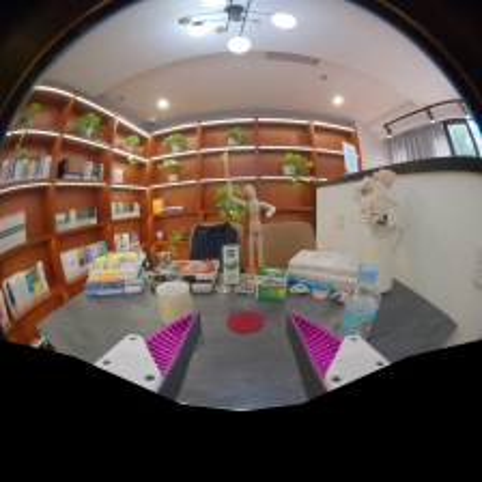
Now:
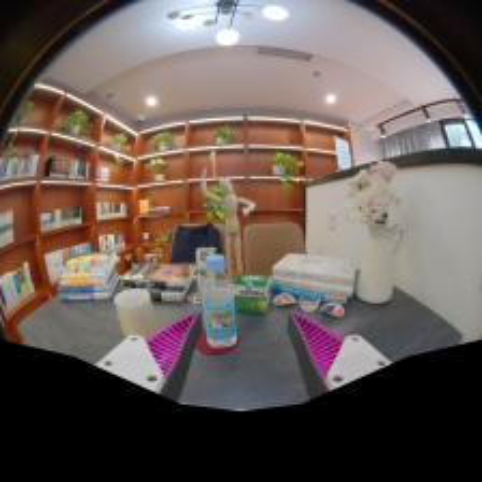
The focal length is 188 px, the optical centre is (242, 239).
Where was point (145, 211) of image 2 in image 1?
[158, 211]
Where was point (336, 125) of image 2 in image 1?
[343, 126]
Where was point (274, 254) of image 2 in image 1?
[287, 251]
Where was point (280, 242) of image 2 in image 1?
[293, 240]
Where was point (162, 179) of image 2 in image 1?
[175, 179]
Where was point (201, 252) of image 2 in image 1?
[227, 249]
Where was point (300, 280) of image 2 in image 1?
[312, 273]
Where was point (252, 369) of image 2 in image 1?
[277, 342]
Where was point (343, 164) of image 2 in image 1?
[350, 167]
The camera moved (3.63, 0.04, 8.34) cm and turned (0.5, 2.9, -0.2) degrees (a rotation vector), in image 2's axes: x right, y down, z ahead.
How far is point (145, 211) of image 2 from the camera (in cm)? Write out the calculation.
Same point in image 1: (158, 211)
Lens distortion: too large to triangulate
Depth ≈ 235.5 cm
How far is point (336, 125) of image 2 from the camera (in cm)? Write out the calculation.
Same point in image 1: (343, 126)
Lens distortion: too large to triangulate
Depth ≈ 211.5 cm
